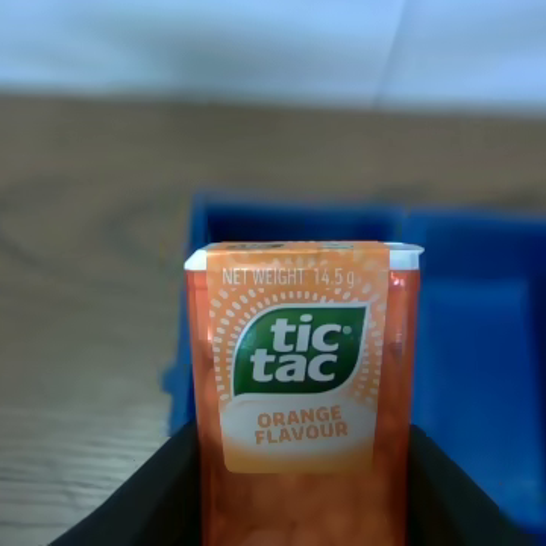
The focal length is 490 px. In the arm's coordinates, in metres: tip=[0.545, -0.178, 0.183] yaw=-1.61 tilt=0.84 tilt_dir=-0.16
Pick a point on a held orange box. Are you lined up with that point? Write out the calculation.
Held orange box: pixel (305, 364)
Going straight down, the gripper lands at: (295, 456)
Gap right in the picture ≈ -0.002 m
Gap up in the picture ≈ 0.013 m
Picture right, in the arm's axes = (cos(yaw), sin(yaw)) = (cos(-1.61), sin(-1.61)) = (-0.039, -0.999)
Picture up, in the arm's axes = (-sin(yaw), cos(yaw)) = (0.999, -0.039)
Move = gap right × picture right + gap up × picture up = -0.002 × (-0.039, -0.999) + 0.013 × (0.999, -0.039) = (0.013, 0.001) m
Goal = tip + move = (0.545, -0.178) + (0.013, 0.001) = (0.558, -0.177) m
Length of the move = √(0.013² + 0.001²) = 0.013 m
Lined up (within 0.02 m)? 0.013 < 0.02, so yes
